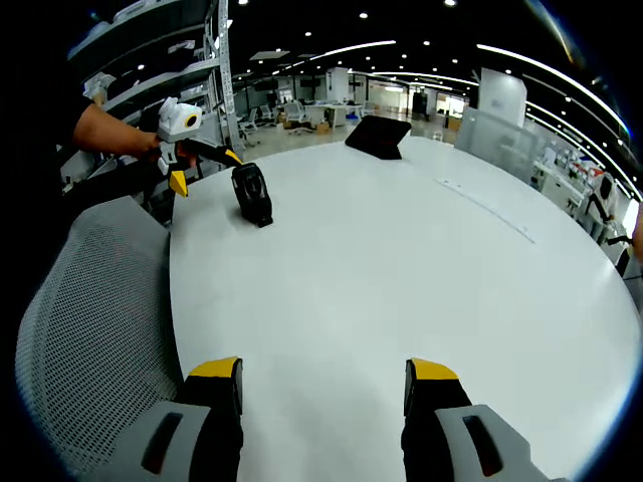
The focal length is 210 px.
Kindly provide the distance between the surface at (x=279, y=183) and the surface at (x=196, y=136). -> 211 mm
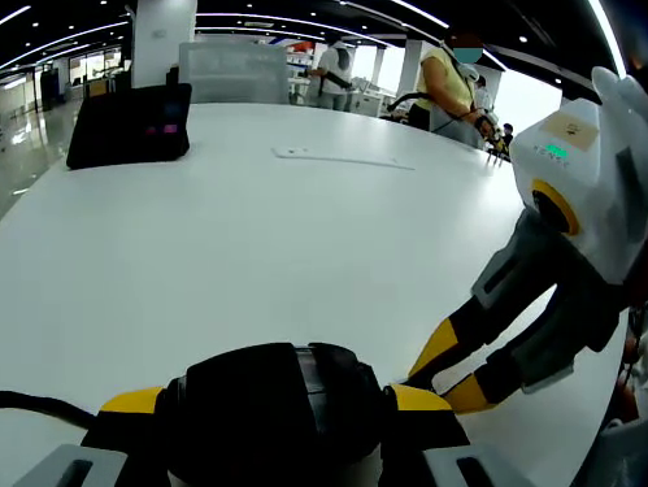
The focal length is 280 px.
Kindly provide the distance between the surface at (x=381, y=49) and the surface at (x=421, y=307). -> 7034 mm
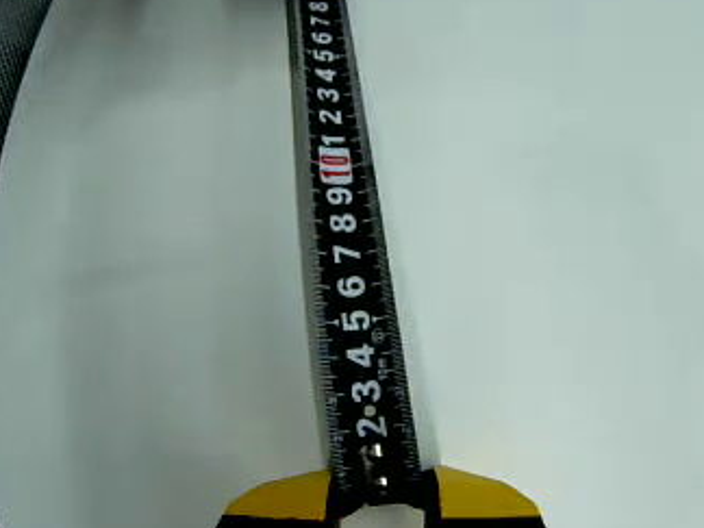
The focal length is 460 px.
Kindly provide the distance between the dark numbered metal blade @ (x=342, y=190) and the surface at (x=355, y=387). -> 57 mm
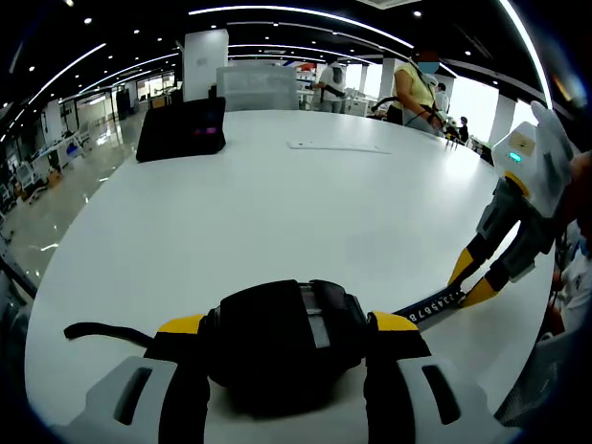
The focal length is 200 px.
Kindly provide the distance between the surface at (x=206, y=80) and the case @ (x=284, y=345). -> 5593 mm
